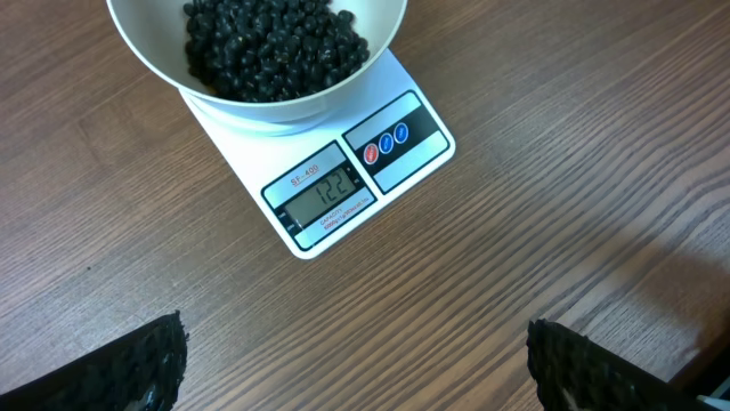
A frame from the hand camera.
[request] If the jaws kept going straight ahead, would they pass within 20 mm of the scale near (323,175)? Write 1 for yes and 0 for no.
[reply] 0
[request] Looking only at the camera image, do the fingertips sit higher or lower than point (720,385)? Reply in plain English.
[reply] In the camera image, the fingertips appear higher than point (720,385).
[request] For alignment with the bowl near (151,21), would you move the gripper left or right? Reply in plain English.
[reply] Left!
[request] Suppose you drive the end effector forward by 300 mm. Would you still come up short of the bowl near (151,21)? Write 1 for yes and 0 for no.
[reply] 0
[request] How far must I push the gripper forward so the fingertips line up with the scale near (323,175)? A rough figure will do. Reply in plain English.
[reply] Estimated 184 mm.
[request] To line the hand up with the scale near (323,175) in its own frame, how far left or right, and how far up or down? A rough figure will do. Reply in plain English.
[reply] Go 31 mm to the left and 27 mm down.
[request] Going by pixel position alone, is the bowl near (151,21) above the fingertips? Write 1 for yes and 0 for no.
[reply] 1.
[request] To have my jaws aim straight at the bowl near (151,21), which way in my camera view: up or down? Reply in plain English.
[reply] Up, as the camera sees it.
